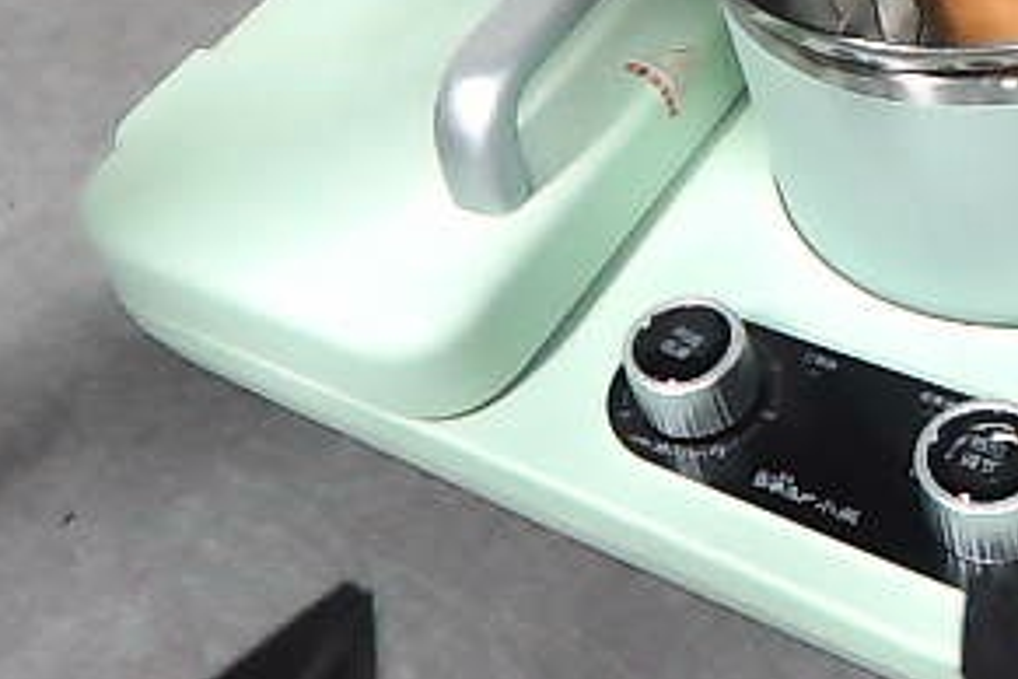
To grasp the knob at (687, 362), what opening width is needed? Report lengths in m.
0.032 m
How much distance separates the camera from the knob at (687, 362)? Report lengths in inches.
15.6 in
